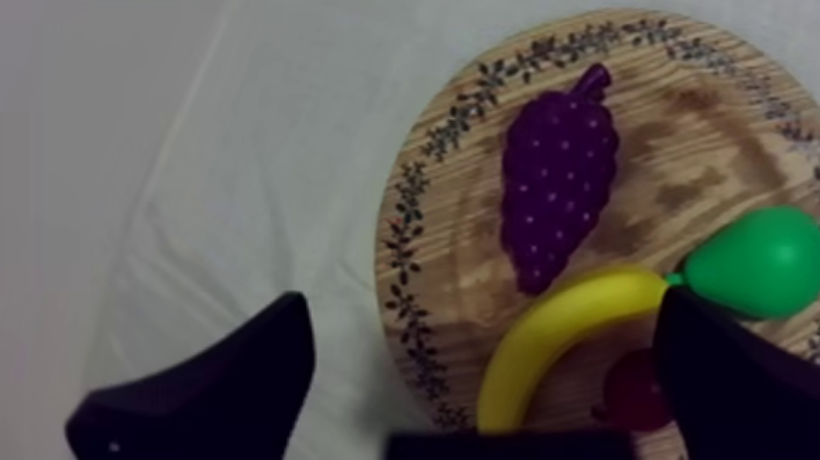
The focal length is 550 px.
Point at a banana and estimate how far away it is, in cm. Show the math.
Location: (617, 293)
Edges: (477, 407), (641, 266)
Apparent size = √((641 − 477)² + (407 − 266)²) = 216 px
Actual size ≈ 12.8 cm
Distance = focal length × actual size / apparent size = 550 × 12.8 / 216 = 32.6 cm
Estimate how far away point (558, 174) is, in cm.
29.8
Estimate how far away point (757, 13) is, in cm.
32.8
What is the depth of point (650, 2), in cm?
34.9
